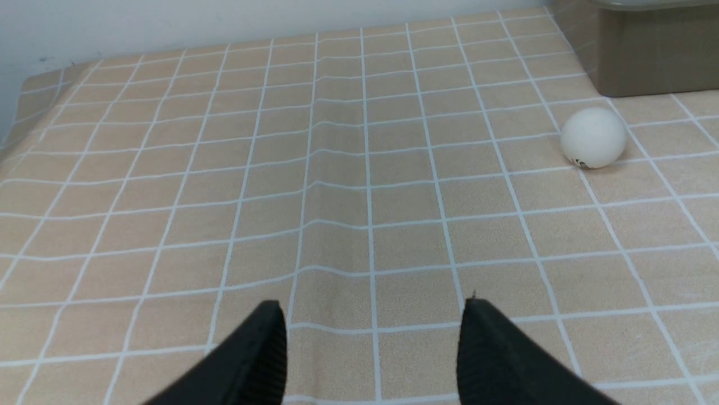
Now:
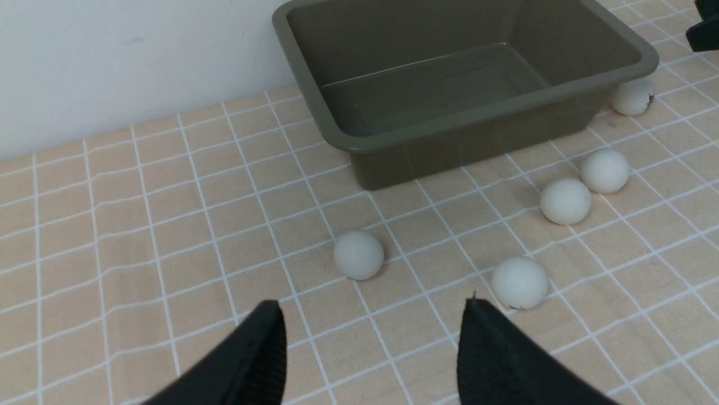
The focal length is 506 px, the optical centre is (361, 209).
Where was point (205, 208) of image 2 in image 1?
[419, 93]
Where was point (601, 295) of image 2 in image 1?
out of view
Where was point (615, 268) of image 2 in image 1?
out of view
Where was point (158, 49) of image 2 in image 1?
out of view
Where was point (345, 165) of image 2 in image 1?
[581, 73]
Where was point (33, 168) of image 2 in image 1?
[270, 47]
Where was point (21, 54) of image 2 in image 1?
out of view
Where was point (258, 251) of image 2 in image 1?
[470, 131]
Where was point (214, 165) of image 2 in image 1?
[434, 61]
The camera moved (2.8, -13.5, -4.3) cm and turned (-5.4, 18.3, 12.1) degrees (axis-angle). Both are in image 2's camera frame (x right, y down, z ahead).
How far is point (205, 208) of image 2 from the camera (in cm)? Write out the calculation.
Match in image 1: (419, 93)
Lens distortion: small
Without the rotation = (419, 93) rotated by (5.4, -18.3, -12.1) degrees = (224, 46)
Disparity in y = 46 - 208 = -162 px
Pixels from centre = 46 - 209 = -163 px
Depth = (focal length * move down - pixels from centre * move ahead) / disparity = (506 * (-13.5) - (-163) * (-4.3)) / (-162) = (-6831 - 700.9) / (-162) = -7531.9 / (-162) = 46.5 cm
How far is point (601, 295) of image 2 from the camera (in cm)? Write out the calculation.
Match in image 1: out of view, so can't triangulate
Estimated depth ≈ 39.6 cm
